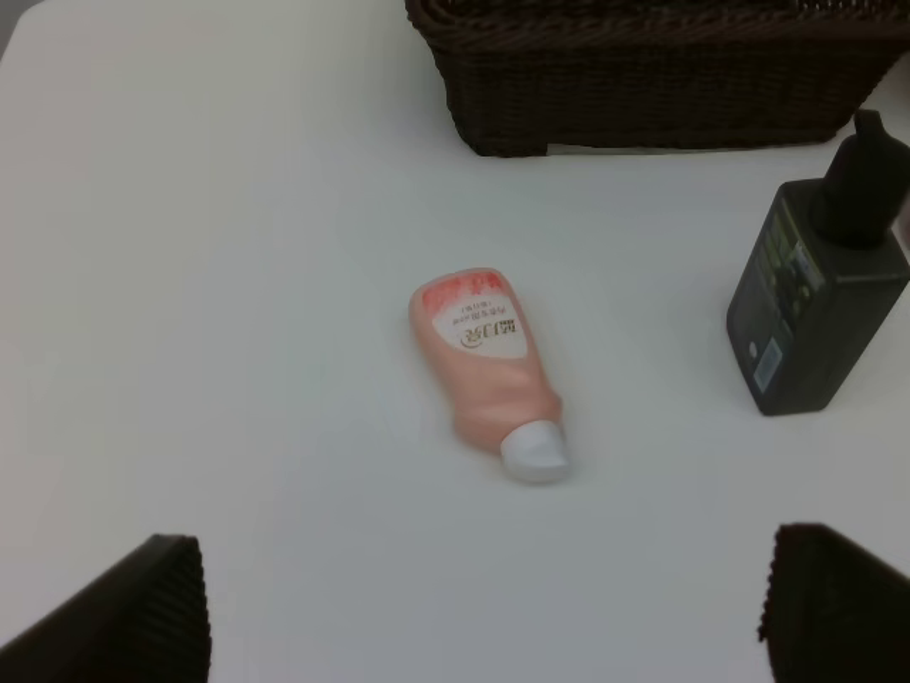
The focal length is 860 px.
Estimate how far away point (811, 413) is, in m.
0.424
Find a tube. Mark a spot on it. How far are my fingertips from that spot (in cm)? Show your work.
Where the fingertips would meet: pixel (485, 558), depth ~ 12.4 cm
Tube: pixel (486, 370), depth ~ 40.0 cm
Forward = object depth - fingertip depth = 40.0 - 12.4 = 27.6 cm
Right of the fingertips ~ 0.8 cm
Down from the fingertips ~ -2.0 cm
Total distance = sqrt(forward**2 + right**2 + down**2) = sqrt(27.6**2 + 0.8**2 + (-2.0)**2) = 27.7 cm
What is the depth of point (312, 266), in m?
0.472
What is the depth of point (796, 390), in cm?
40.3
